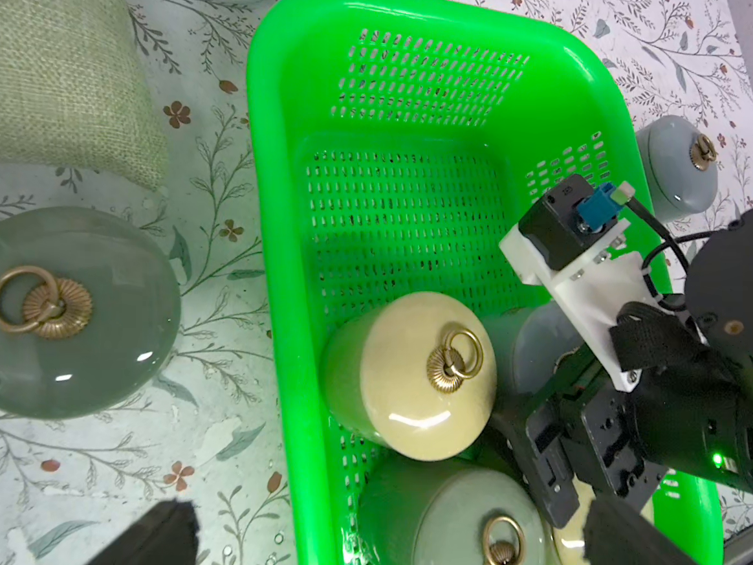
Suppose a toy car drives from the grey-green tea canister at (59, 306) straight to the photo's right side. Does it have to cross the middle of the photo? Yes
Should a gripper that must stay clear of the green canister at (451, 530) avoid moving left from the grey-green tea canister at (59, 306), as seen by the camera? No
